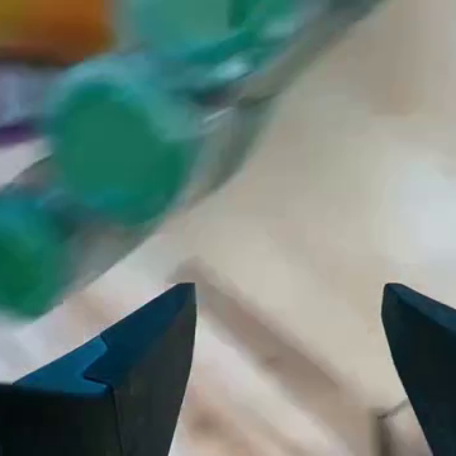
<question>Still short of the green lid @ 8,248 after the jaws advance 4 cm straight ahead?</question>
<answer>no</answer>
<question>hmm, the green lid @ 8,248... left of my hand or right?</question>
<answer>left</answer>
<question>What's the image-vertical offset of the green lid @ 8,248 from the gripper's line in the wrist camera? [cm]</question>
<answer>up by 0.5</answer>
